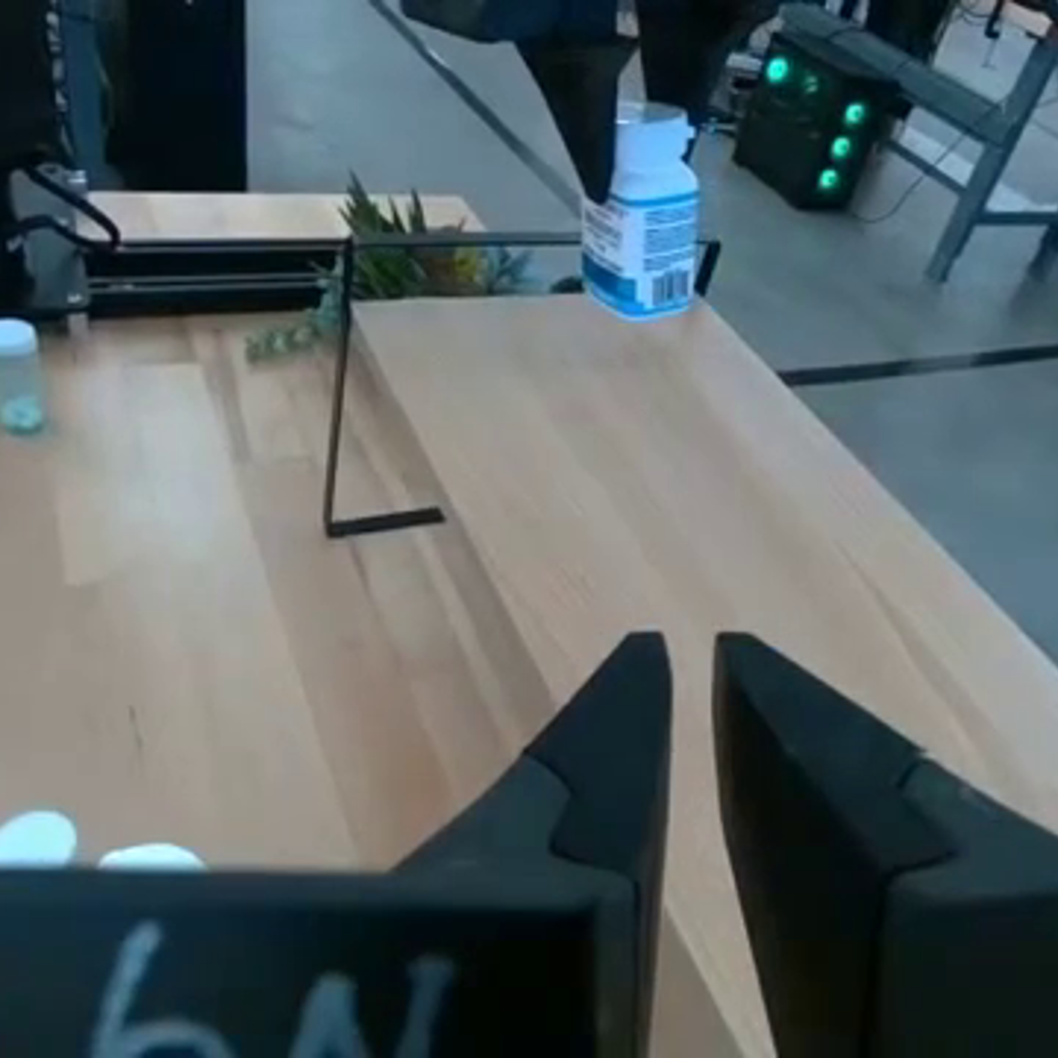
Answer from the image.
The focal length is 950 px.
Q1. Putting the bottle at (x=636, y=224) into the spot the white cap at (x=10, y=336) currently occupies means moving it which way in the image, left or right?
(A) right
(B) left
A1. B

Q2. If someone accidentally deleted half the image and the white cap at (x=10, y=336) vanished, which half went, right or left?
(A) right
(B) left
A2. B

